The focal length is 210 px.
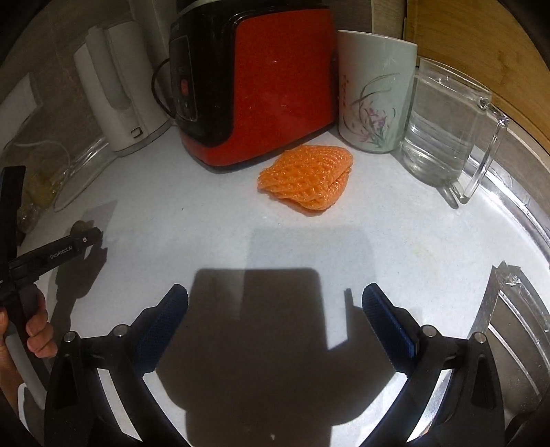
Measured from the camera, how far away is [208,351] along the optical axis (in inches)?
4.74

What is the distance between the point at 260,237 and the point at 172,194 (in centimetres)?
12.3

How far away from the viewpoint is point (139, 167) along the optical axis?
27.0cm

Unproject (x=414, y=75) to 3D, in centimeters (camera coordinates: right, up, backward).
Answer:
(14.0, 15.0, -13.5)

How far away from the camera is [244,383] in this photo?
0.11m

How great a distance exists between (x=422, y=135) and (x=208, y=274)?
9.92 inches

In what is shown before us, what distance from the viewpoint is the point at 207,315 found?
0.446ft

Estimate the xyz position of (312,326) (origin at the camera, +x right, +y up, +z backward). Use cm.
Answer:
(2.4, -6.5, -12.4)

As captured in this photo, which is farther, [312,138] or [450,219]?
[312,138]

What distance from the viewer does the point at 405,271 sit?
0.14m

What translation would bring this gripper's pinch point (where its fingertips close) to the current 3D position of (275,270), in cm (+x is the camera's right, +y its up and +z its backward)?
(-0.1, 0.4, -2.2)

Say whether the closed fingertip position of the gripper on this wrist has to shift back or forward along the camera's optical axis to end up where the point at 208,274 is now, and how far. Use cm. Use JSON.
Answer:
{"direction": "forward", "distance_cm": 2.6}

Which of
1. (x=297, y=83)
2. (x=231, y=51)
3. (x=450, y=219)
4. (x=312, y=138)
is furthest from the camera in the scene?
(x=312, y=138)

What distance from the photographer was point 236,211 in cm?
19.0

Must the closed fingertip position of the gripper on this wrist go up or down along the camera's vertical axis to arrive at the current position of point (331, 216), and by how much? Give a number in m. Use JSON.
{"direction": "up", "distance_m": 0.045}

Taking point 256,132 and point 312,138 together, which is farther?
point 312,138

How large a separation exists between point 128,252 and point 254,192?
0.14 meters

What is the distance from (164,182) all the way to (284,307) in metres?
0.21

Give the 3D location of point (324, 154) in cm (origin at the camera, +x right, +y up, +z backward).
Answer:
(4.0, 5.7, -16.0)

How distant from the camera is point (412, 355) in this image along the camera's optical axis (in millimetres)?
56

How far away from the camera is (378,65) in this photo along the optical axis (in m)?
0.13

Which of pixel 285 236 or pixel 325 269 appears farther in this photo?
pixel 285 236

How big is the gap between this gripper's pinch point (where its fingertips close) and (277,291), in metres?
0.01

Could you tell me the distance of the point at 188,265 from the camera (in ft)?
0.53

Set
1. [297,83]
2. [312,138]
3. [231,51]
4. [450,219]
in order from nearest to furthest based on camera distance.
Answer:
1. [231,51]
2. [450,219]
3. [297,83]
4. [312,138]

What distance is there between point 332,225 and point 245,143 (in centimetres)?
11.5

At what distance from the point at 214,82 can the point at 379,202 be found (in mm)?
182
